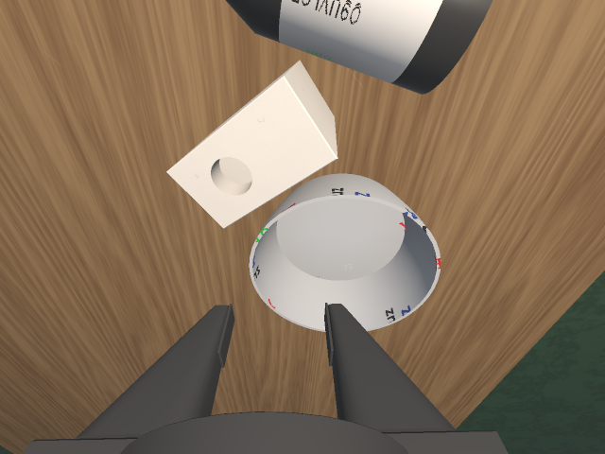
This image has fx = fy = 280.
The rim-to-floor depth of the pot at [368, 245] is 1.6 in.
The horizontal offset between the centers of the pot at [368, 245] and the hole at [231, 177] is 3.4 in.
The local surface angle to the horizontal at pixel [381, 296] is 78 deg.
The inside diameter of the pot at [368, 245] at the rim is 4.2 in.
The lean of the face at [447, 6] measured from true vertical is 85 deg.
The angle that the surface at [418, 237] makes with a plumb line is 12 deg.
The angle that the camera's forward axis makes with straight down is 35 deg.
